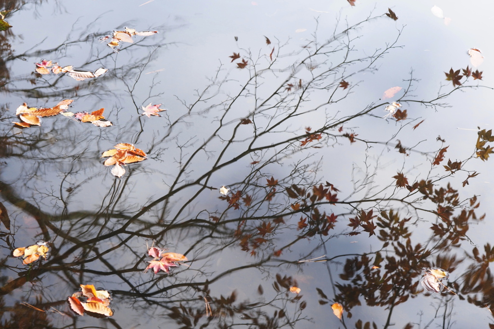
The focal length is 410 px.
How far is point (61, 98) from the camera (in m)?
0.973
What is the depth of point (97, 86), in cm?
101.9
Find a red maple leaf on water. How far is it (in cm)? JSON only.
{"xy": [161, 265], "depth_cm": 70.7}
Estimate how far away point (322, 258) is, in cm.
74.3
